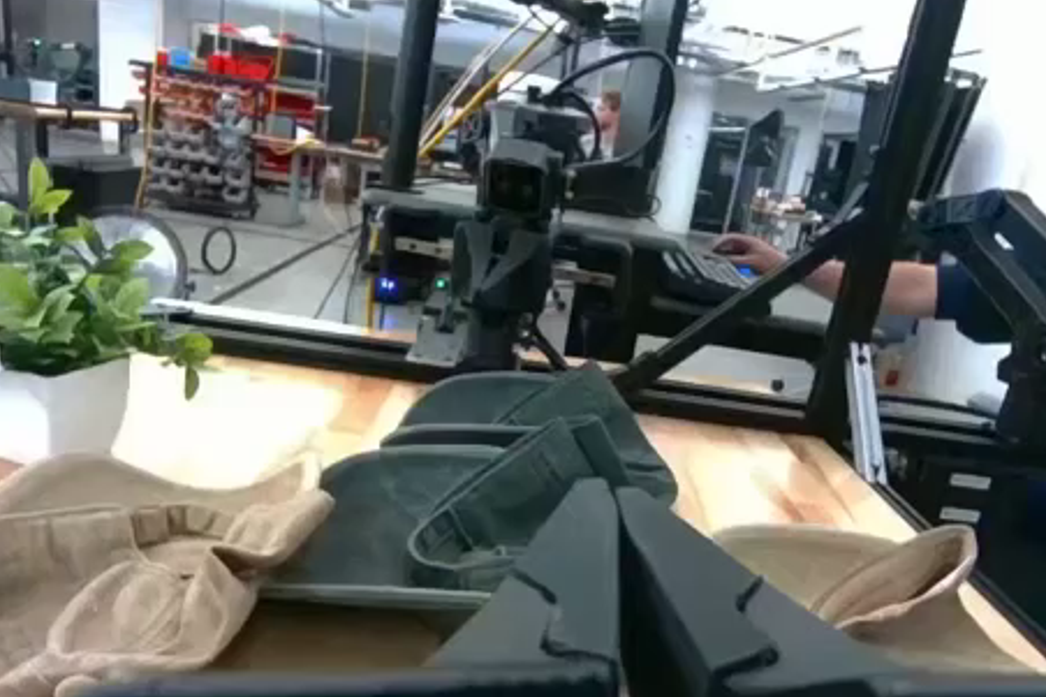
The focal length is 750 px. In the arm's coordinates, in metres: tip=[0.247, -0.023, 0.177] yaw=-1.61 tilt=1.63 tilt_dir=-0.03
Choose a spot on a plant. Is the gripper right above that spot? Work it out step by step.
Plant: at (40, 285)
Going straight down, the gripper lands: below the image
Offset right in the image ≈ -0.299 m
Offset up in the image ≈ 0.322 m
Image right, in the arm's axes = (cos(yaw), sin(yaw)) = (cos(-1.61), sin(-1.61)) = (-0.039, -0.999)
Image up, in the arm's axes = (-sin(yaw), cos(yaw)) = (0.999, -0.039)
Move = offset right · image right + offset up · image up = -0.299 · (-0.039, -0.999) + 0.322 · (0.999, -0.039) = (0.333, 0.286) m
New position = tip + move = (0.247, -0.023) + (0.333, 0.286) = (0.580, 0.263) m
Length of the move = √(0.333² + 0.286²) = 0.439 m
Lined up (within 0.02 m)? 0.439 ≥ 0.02, so no
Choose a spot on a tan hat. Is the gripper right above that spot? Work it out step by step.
Tan hat: at (137, 540)
Going straight down, the gripper lands: below the image
Offset right in the image ≈ -0.192 m
Offset up in the image ≈ 0.229 m
Image right, in the arm's axes = (cos(yaw), sin(yaw)) = (cos(-1.61), sin(-1.61)) = (-0.039, -0.999)
Image up, in the arm's axes = (-sin(yaw), cos(yaw)) = (0.999, -0.039)
Move = offset right · image right + offset up · image up = -0.192 · (-0.039, -0.999) + 0.229 · (0.999, -0.039) = (0.236, 0.183) m
New position = tip + move = (0.247, -0.023) + (0.236, 0.183) = (0.483, 0.160) m
Length of the move = √(0.236² + 0.183²) = 0.299 m
Lined up (within 0.02 m)? 0.299 ≥ 0.02, so no
